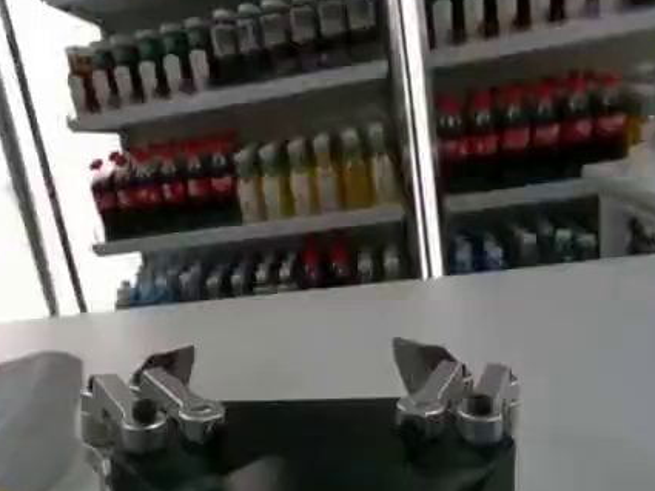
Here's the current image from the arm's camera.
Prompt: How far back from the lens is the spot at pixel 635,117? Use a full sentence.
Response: Measured from the camera, the spot at pixel 635,117 is 1.25 metres away.

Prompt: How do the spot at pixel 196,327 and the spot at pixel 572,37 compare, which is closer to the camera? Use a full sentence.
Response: Between the spot at pixel 196,327 and the spot at pixel 572,37, the one more in the foreground is the spot at pixel 196,327.

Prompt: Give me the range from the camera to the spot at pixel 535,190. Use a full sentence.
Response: In this image, the depth of the spot at pixel 535,190 is roughly 1.28 metres.

